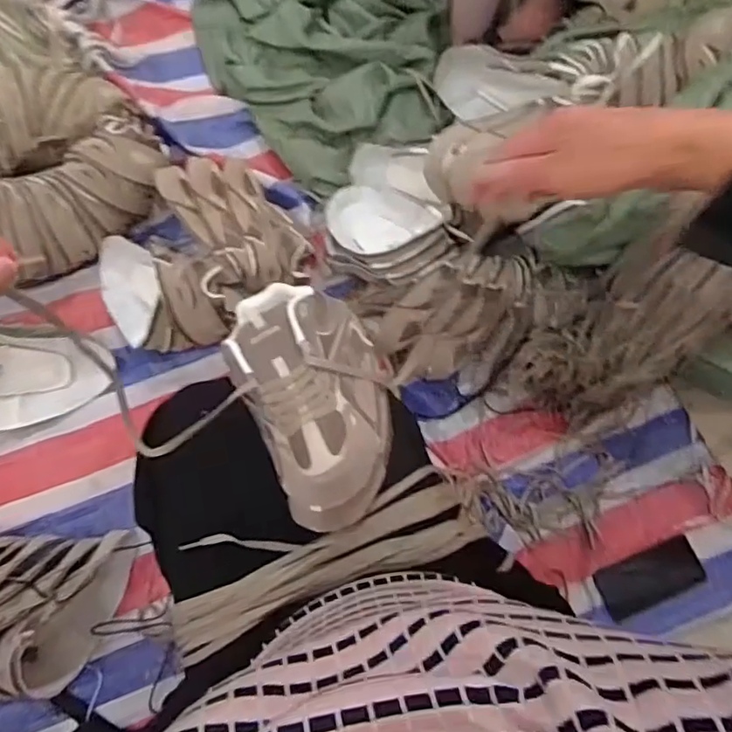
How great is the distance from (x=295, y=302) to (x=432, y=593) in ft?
0.97

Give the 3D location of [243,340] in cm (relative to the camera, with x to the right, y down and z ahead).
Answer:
(-12.3, -2.6, 58.5)

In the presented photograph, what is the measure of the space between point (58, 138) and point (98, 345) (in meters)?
0.34

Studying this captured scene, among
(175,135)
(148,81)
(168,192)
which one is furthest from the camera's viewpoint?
(148,81)

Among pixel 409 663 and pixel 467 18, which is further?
pixel 467 18

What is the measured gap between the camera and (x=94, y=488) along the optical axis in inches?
36.86

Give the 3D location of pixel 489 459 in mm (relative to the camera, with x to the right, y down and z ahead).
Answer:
(196, 148, 926)

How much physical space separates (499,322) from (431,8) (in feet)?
2.32

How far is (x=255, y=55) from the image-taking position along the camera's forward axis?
3.673 ft

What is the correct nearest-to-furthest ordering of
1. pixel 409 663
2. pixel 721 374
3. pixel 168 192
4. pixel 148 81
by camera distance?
pixel 409 663, pixel 721 374, pixel 168 192, pixel 148 81

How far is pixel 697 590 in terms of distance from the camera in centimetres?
86.8

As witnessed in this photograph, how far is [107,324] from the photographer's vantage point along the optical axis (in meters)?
1.01

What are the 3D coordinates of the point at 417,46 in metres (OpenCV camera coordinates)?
(0.100, -0.623, 1.139)

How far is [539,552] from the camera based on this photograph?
2.894 ft

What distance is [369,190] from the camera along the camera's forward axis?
105.9 centimetres

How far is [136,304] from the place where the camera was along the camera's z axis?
98.0cm

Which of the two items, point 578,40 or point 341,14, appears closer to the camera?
point 578,40

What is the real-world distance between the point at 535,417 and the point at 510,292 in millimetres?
214

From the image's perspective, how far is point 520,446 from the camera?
93.6cm

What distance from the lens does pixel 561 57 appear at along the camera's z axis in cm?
82.6

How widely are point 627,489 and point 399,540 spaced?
0.53m

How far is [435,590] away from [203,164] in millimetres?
772

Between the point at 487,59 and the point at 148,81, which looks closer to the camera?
the point at 487,59
